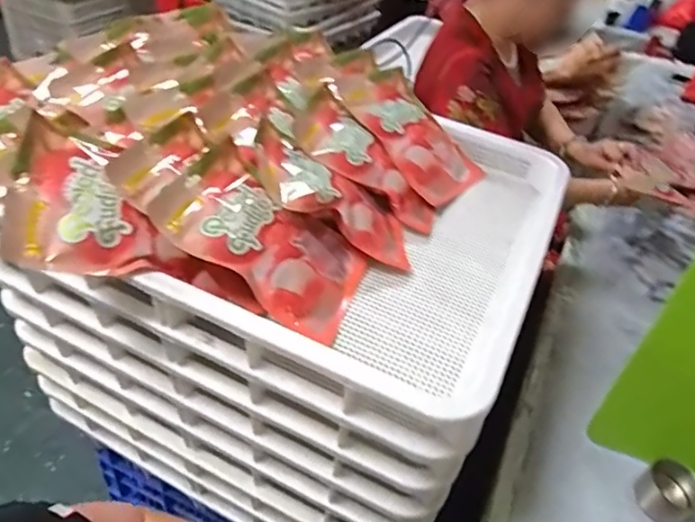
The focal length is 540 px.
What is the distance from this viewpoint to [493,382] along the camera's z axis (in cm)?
45.3

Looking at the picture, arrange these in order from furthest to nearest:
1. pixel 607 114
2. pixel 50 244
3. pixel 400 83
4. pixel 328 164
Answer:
pixel 607 114
pixel 400 83
pixel 328 164
pixel 50 244

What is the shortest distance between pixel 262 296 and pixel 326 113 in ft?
0.94

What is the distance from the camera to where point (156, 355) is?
597 mm

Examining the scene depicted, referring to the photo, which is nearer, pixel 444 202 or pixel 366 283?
pixel 366 283

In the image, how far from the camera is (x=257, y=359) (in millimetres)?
520

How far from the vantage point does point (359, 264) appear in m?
0.61

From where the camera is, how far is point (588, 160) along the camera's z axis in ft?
3.27

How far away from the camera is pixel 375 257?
605mm

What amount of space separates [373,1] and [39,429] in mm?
2008

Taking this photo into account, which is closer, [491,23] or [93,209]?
[93,209]

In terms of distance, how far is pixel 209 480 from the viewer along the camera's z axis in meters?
0.73

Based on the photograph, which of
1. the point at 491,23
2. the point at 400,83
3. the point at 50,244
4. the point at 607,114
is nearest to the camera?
the point at 50,244

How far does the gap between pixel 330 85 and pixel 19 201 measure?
0.41 meters

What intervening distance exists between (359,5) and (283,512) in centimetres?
208.7

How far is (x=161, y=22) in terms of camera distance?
82.4 centimetres

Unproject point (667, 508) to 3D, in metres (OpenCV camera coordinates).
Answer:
(0.377, 0.292, 0.639)

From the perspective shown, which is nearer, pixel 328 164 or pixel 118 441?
pixel 328 164

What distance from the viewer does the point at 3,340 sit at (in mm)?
1499

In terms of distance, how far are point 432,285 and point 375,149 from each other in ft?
0.64

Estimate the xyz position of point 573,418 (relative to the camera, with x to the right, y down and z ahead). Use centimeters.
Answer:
(30.0, 20.8, 71.9)

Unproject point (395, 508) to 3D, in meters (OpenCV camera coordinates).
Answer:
(0.050, 0.257, 0.563)

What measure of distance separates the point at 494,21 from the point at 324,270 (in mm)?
597
